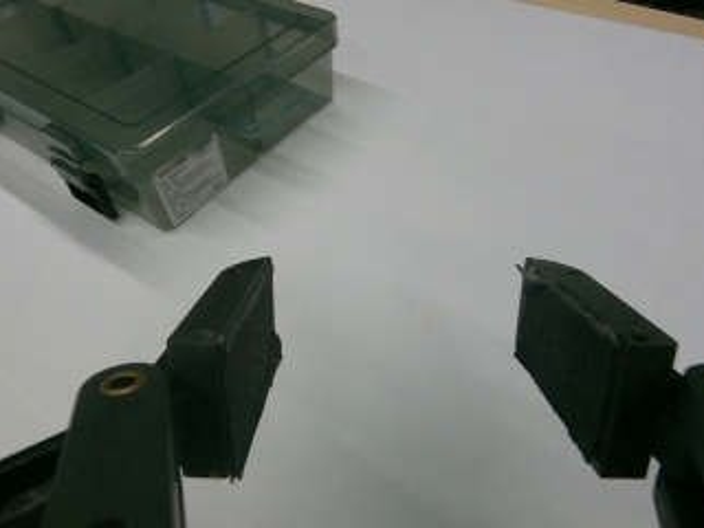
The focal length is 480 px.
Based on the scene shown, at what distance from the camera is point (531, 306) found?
0.094m

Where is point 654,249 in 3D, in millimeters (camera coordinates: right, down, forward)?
(128, -6, 200)

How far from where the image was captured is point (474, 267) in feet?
0.645

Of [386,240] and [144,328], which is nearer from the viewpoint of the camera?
[144,328]

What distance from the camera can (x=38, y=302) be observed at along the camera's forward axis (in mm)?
191

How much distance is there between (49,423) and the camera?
16.0 centimetres

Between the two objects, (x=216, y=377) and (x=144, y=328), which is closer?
(x=216, y=377)

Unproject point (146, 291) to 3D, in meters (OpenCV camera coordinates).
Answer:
(-0.083, 0.011, 0.193)

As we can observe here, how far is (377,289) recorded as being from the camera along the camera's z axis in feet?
0.627

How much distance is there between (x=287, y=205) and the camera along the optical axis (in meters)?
0.222

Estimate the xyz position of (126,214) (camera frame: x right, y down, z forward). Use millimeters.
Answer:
(-104, -23, 221)

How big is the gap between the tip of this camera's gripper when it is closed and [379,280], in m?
0.081

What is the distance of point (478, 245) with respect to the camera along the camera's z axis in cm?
20.4

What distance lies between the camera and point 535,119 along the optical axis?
25.7 cm

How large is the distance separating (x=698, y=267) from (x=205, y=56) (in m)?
0.241

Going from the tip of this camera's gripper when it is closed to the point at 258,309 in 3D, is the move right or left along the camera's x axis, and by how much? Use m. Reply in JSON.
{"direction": "left", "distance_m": 0.027}

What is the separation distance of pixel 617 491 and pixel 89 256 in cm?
21.5

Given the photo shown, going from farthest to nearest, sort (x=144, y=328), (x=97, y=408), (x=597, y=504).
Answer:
(x=144, y=328), (x=597, y=504), (x=97, y=408)

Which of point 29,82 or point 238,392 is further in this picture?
point 29,82

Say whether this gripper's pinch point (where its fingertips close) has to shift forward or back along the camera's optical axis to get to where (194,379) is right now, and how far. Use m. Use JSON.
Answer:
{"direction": "back", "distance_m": 0.043}

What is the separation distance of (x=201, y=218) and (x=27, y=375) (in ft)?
0.295

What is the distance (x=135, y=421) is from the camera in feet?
0.193

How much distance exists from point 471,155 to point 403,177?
0.127 ft

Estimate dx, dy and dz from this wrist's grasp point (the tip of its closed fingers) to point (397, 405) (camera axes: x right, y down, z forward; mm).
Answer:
(5, 41, 49)

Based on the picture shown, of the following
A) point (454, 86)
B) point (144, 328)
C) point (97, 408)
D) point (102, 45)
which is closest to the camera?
point (97, 408)

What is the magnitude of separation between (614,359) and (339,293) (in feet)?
0.423

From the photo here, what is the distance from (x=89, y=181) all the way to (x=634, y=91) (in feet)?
0.946
